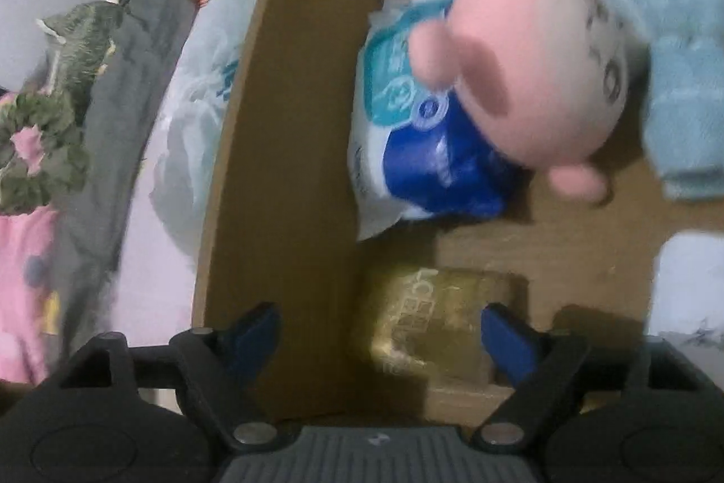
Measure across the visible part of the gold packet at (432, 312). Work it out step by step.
Actual span ≈ 5.7 cm
Edge pixels: (425, 378), (438, 268)
Span in pixels = √((438 - 425)² + (378 - 268)²) = 111 px
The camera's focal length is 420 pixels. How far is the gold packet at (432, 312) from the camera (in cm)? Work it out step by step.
Distance = focal length × actual span / span in pixels = 420 × 5.7 / 111 = 21.6 cm
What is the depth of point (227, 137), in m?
0.191
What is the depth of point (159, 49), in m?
0.517
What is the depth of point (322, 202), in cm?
23.2
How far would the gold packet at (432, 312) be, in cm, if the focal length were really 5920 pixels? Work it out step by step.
Distance = focal length × actual span / span in pixels = 5920 × 5.7 / 111 = 304.0 cm
